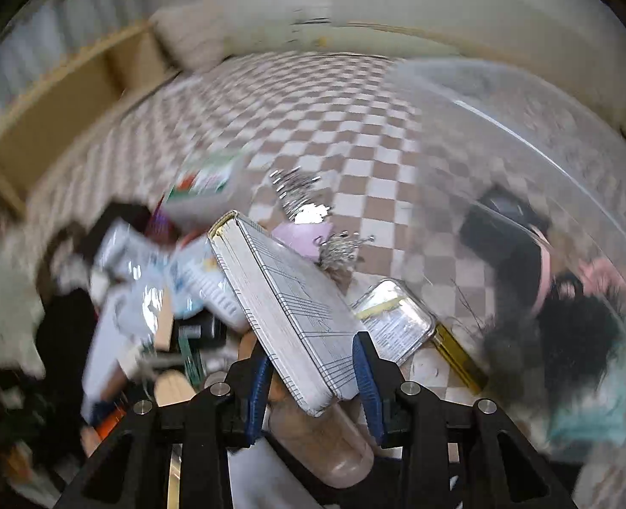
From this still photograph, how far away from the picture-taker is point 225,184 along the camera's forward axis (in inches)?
11.00

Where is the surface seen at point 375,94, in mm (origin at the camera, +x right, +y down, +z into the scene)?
(140, -366, 508)

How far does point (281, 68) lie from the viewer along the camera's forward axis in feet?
2.169

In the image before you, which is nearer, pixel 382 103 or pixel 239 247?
pixel 239 247

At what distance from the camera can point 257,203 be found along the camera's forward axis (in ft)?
1.124

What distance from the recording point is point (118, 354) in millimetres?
220

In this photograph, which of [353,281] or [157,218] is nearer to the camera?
[353,281]

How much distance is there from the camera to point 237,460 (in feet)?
0.434

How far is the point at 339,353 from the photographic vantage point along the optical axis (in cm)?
11.7

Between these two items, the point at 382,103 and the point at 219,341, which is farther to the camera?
the point at 382,103

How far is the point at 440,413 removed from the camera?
0.058m

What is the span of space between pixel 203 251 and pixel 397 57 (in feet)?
2.850

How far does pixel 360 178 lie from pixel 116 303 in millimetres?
366

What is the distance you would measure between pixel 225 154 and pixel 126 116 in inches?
24.52

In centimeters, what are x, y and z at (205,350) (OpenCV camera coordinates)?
(-10.7, 9.4, 23.2)

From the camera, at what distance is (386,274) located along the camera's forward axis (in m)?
0.268

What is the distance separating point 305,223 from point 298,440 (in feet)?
0.746
